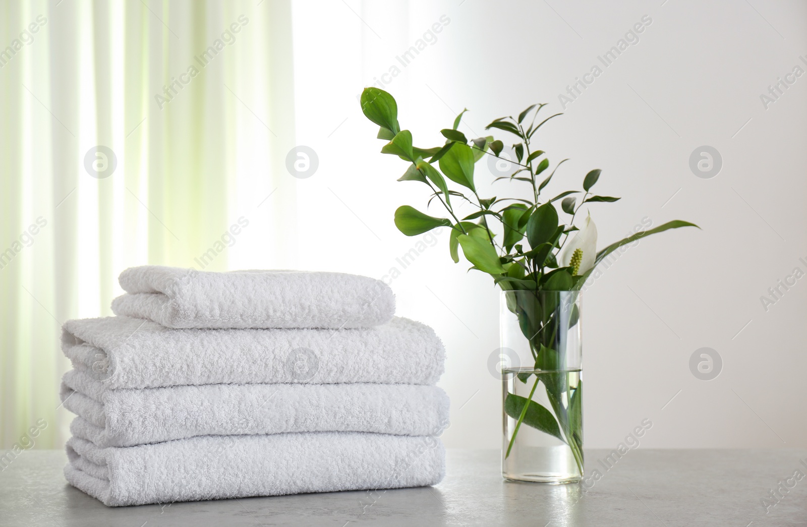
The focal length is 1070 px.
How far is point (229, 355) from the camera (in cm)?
97.4
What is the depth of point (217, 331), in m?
0.99
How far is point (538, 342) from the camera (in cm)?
105.8
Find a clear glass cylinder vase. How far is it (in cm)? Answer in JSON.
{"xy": [541, 386], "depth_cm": 105.1}
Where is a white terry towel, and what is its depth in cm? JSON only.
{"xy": [250, 411], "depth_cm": 97.8}
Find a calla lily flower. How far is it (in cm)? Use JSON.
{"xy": [583, 244], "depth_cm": 105.9}
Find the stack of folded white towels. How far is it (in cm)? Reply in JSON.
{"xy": [251, 388], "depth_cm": 98.8}
